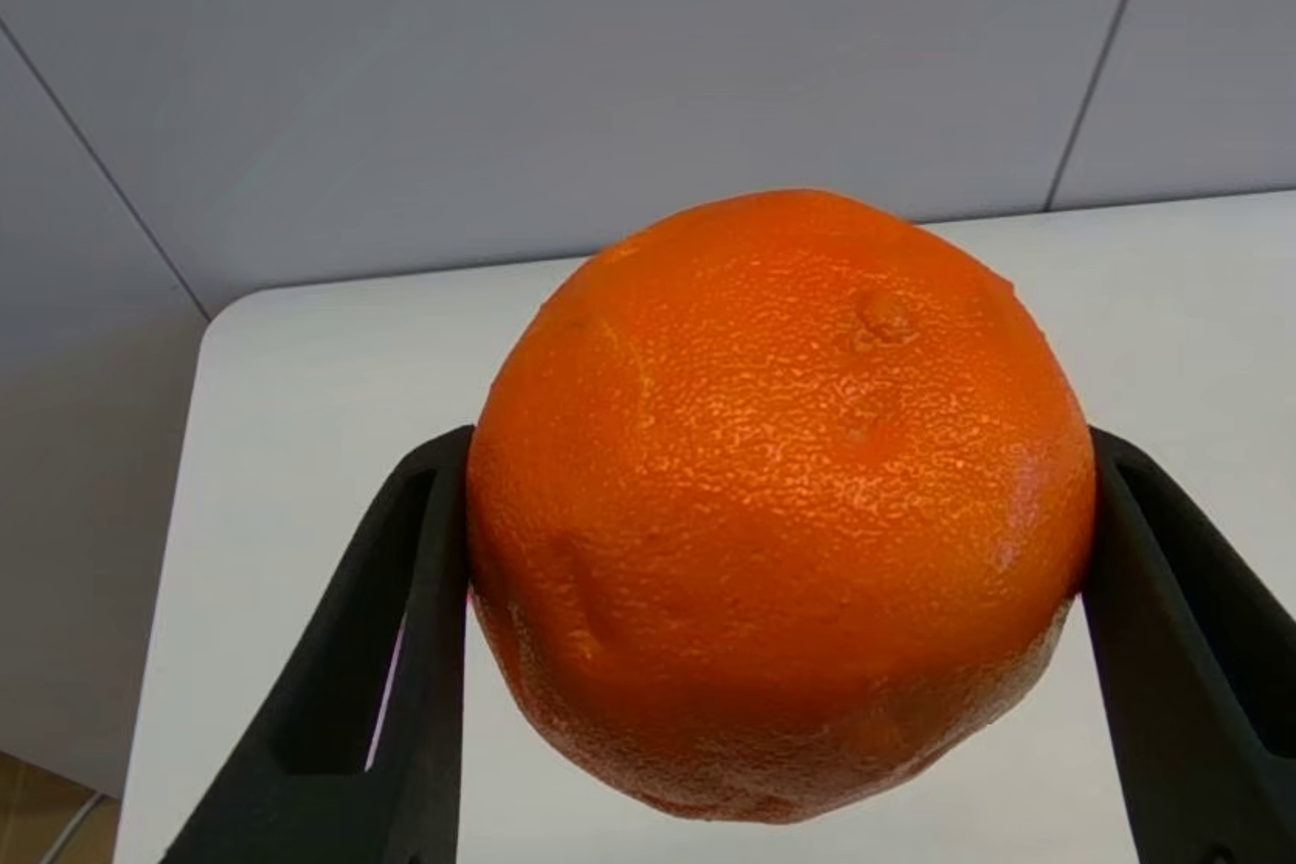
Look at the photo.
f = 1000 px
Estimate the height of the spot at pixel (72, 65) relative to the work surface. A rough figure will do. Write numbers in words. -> twelve centimetres
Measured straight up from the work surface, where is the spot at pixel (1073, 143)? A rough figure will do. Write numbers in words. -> four centimetres
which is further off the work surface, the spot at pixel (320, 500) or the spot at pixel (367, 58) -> the spot at pixel (367, 58)
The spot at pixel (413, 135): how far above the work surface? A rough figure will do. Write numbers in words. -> eight centimetres
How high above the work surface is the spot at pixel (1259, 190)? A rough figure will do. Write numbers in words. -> zero centimetres
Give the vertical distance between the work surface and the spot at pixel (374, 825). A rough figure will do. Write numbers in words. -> twenty-seven centimetres
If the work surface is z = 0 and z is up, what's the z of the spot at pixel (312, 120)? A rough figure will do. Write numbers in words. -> nine centimetres
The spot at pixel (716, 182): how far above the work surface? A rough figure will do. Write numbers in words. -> four centimetres
